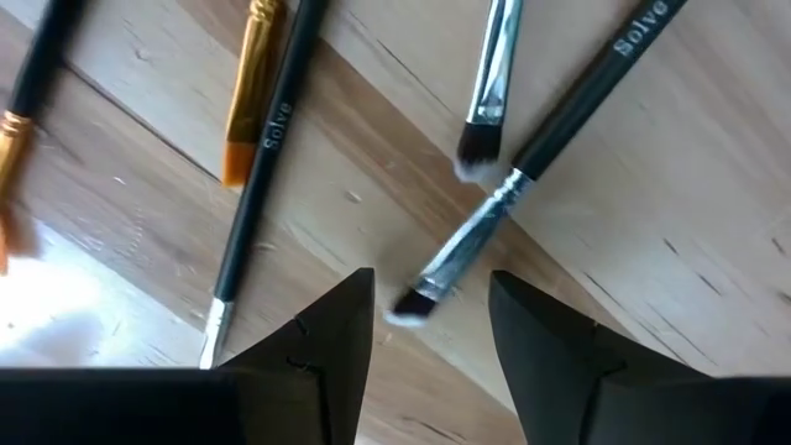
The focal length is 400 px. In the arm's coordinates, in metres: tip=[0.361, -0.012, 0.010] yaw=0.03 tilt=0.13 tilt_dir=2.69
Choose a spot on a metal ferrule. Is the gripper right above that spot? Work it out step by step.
Metal ferrule: pixel (490, 94)
Spot straight below the gripper: (435, 291)
Offset right in the image ≈ 0.012 m
Offset up in the image ≈ 0.053 m
Image right, in the arm's axes = (cos(yaw), sin(yaw)) = (cos(0.03), sin(0.03)) = (1.000, 0.030)
Image up, in the arm's axes = (-sin(yaw), cos(yaw)) = (-0.030, 1.000)
Move = offset right × image right + offset up × image up = 0.012 × (1.000, 0.030) + 0.053 × (-0.030, 1.000) = (0.010, 0.053) m
Target = tip + move = (0.361, -0.012) + (0.010, 0.053) = (0.371, 0.041) m
Length of the move = √(0.010² + 0.053²) = 0.054 m
Lined up (within 0.02 m)? 0.054 ≥ 0.02, so no
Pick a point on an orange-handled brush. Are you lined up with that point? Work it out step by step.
Orange-handled brush: pixel (256, 61)
Spot straight below the gripper: (435, 291)
Offset right in the image ≈ -0.041 m
Offset up in the image ≈ 0.060 m
Image right, in the arm's axes = (cos(yaw), sin(yaw)) = (cos(0.03), sin(0.03)) = (1.000, 0.030)
Image up, in the arm's axes = (-sin(yaw), cos(yaw)) = (-0.030, 1.000)
Move = offset right × image right + offset up × image up = -0.041 × (1.000, 0.030) + 0.060 × (-0.030, 1.000) = (-0.043, 0.059) m
Target = tip + move = (0.361, -0.012) + (-0.043, 0.059) = (0.318, 0.047) m
Length of the move = √((-0.043)² + 0.059²) = 0.073 m
Lined up (within 0.02 m)? 0.073 ≥ 0.02, so no
